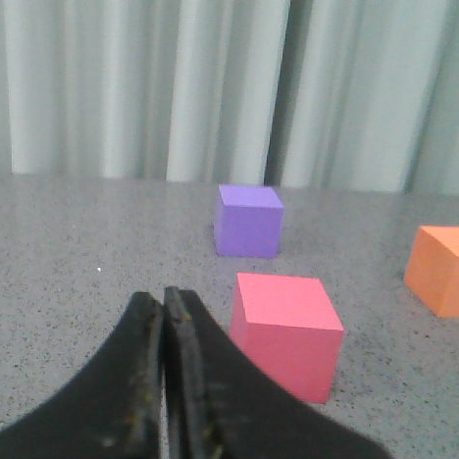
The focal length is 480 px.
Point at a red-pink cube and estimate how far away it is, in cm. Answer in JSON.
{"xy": [285, 326], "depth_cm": 29.7}
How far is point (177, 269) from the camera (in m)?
0.474
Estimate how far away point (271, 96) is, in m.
0.681
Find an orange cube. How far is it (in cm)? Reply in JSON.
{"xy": [440, 269], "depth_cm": 42.0}
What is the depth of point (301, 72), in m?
0.675
